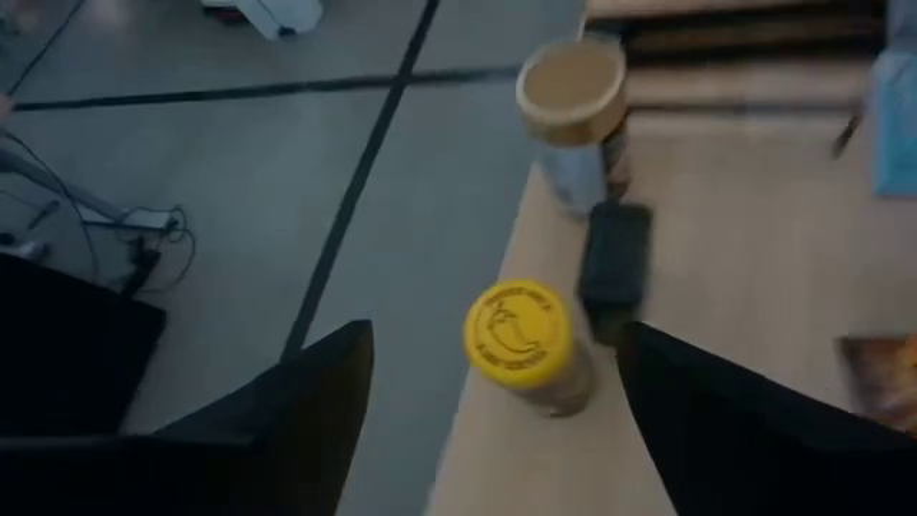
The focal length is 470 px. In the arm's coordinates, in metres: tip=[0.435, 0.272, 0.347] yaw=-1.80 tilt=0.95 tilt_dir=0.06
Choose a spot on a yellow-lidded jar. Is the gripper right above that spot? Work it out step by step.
Yellow-lidded jar: pixel (529, 344)
Where the gripper would land: (608, 458)
Error right in the image: about -0.015 m
Error up in the image: about 0.032 m
Image right, in the arm's axes = (cos(yaw), sin(yaw)) = (cos(-1.80), sin(-1.80)) = (-0.227, -0.974)
Image up, in the arm's axes = (-sin(yaw), cos(yaw)) = (0.974, -0.227)
Move = error right * image right + error up * image up = -0.015 * (-0.227, -0.974) + 0.032 * (0.974, -0.227) = (0.035, 0.007) m
Goal = tip + move = (0.435, 0.272) + (0.035, 0.007) = (0.470, 0.279) m
Length of the move = sqrt(0.035^2 + 0.007^2) = 0.036 m
Lined up (within 0.02 m)? 0.036 >= 0.02, so no
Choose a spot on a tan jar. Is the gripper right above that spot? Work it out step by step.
Tan jar: pixel (573, 103)
Where the gripper would land: (608, 458)
Error right in the image: about 0.023 m (measured parallel to the ground, though from here the point appears left of the landing spot)
Error up in the image: about 0.160 m
Image right, in the arm's axes = (cos(yaw), sin(yaw)) = (cos(-1.80), sin(-1.80)) = (-0.227, -0.974)
Image up, in the arm's axes = (-sin(yaw), cos(yaw)) = (0.974, -0.227)
Move = error right * image right + error up * image up = 0.023 * (-0.227, -0.974) + 0.160 * (0.974, -0.227) = (0.151, -0.059) m
Goal = tip + move = (0.435, 0.272) + (0.151, -0.059) = (0.586, 0.213) m
Length of the move = sqrt(0.151^2 + (-0.059)^2) = 0.162 m
Lined up (within 0.02 m)? 0.162 >= 0.02, so no
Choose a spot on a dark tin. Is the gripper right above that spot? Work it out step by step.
Dark tin: pixel (616, 261)
Where the gripper would land: (608, 458)
Error right in the image: about 0.027 m
Error up in the image: about 0.077 m
Image right, in the arm's axes = (cos(yaw), sin(yaw)) = (cos(-1.80), sin(-1.80)) = (-0.227, -0.974)
Image up, in the arm's axes = (-sin(yaw), cos(yaw)) = (0.974, -0.227)
Move = error right * image right + error up * image up = 0.027 * (-0.227, -0.974) + 0.077 * (0.974, -0.227) = (0.069, -0.044) m
Goal = tip + move = (0.435, 0.272) + (0.069, -0.044) = (0.504, 0.228) m
Length of the move = sqrt(0.069^2 + (-0.044)^2) = 0.082 m
Lined up (within 0.02 m)? 0.082 >= 0.02, so no
